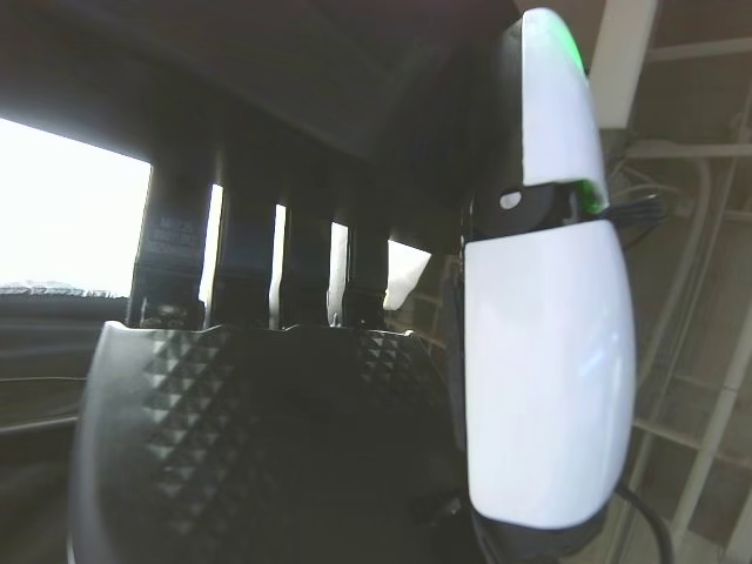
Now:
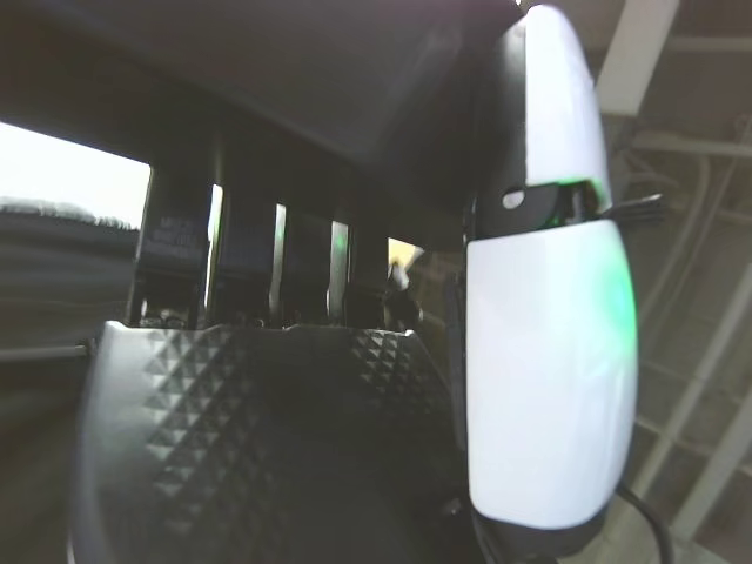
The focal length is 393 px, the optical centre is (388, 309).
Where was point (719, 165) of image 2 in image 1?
[719, 167]
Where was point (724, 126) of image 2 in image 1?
[719, 128]
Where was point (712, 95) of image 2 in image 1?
[702, 100]
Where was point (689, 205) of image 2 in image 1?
[694, 209]
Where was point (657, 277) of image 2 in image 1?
[672, 286]
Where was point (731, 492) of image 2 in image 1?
out of view
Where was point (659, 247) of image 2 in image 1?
[670, 255]
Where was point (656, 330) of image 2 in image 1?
[679, 340]
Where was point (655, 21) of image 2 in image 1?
[632, 38]
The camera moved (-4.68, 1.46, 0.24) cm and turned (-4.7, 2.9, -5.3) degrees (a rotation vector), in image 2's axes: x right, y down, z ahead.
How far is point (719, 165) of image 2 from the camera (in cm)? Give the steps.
In image 1: (719, 167)
Lens distortion: too large to triangulate
Estimated depth ~ 197.1 cm
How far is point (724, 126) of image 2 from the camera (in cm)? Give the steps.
In image 1: (719, 128)
Lens distortion: too large to triangulate
Estimated depth ~ 202.9 cm
